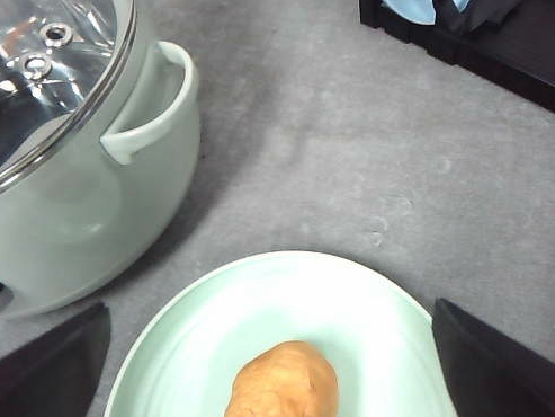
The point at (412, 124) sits 377 mm from the camera.
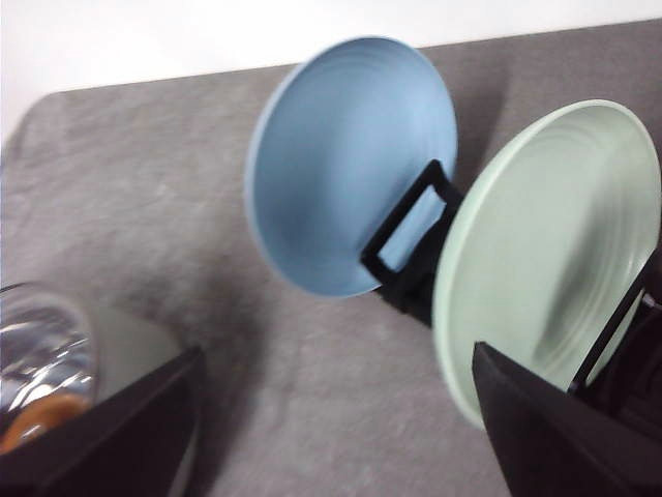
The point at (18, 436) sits 382 mm from the camera.
